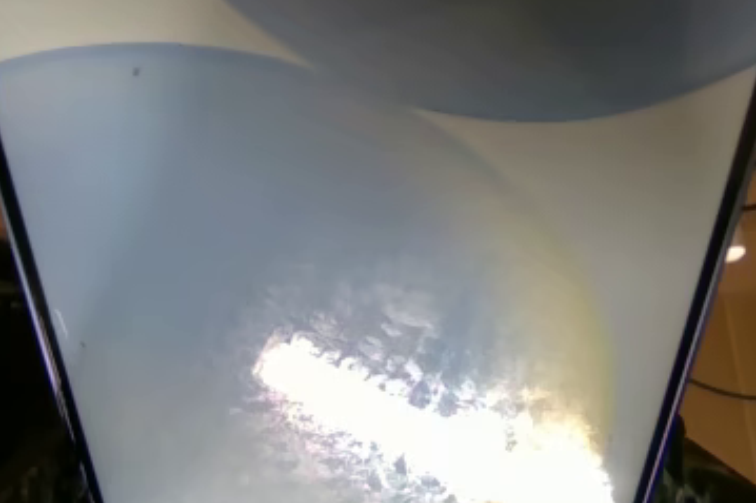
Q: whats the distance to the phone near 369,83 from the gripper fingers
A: Approximately 0.057 metres.
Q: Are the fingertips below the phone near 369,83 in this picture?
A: Yes.
